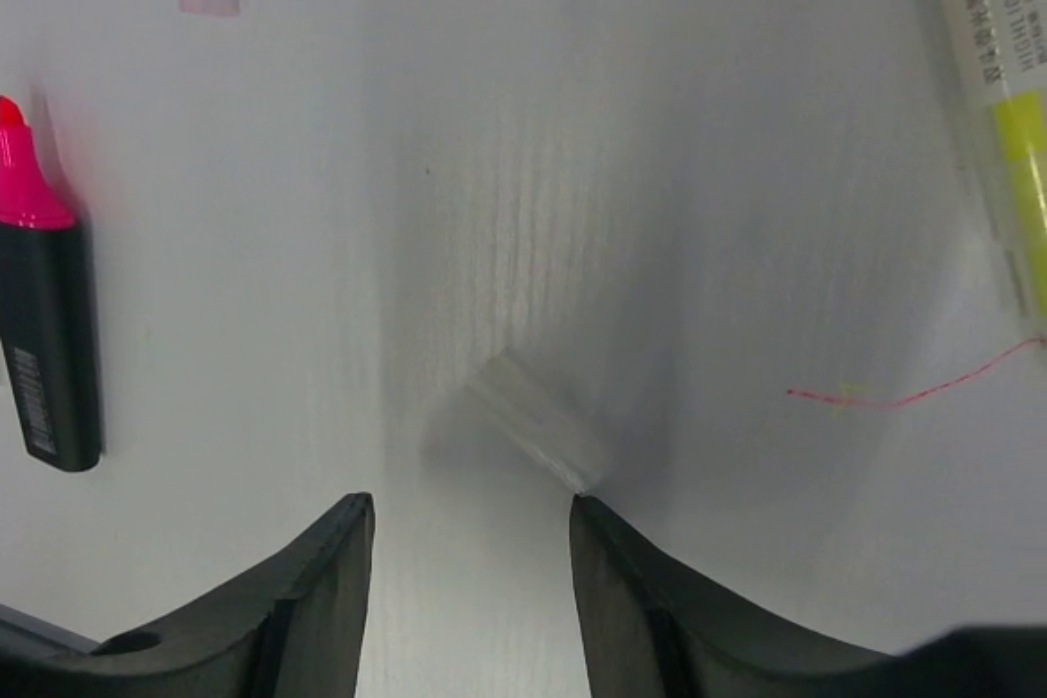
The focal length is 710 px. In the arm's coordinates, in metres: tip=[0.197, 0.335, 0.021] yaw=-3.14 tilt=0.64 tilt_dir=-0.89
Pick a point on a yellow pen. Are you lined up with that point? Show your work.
Yellow pen: at (997, 20)
Going straight down, the gripper lands at: (491, 491)
Offset right in the image: about 0.074 m
Offset up in the image: about 0.088 m
Image right, in the arm's axes = (cos(yaw), sin(yaw)) = (cos(-3.14), sin(-3.14)) = (-1.000, -0.002)
Image up, in the arm's axes = (-sin(yaw), cos(yaw)) = (0.002, -1.000)
Move = offset right * image right + offset up * image up = 0.074 * (-1.000, -0.002) + 0.088 * (0.002, -1.000) = (-0.074, -0.088) m
Target = tip + move = (0.197, 0.335) + (-0.074, -0.088) = (0.123, 0.247) m
Distance to move = sqrt((-0.074)^2 + (-0.088)^2) = 0.115 m
Lined up (within 0.02 m)? 0.115 >= 0.02, so no
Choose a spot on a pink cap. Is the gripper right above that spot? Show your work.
Pink cap: at (18, 198)
Going straight down, the gripper lands at: (491, 491)
Offset right in the image: about -0.115 m
Offset up in the image: about 0.062 m
Image right, in the arm's axes = (cos(yaw), sin(yaw)) = (cos(-3.14), sin(-3.14)) = (-1.000, -0.002)
Image up, in the arm's axes = (-sin(yaw), cos(yaw)) = (0.002, -1.000)
Move = offset right * image right + offset up * image up = -0.115 * (-1.000, -0.002) + 0.062 * (0.002, -1.000) = (0.115, -0.062) m
Target = tip + move = (0.197, 0.335) + (0.115, -0.062) = (0.312, 0.273) m
Distance to move = sqrt(0.115^2 + (-0.062)^2) = 0.131 m
Lined up (within 0.02 m)? 0.131 >= 0.02, so no
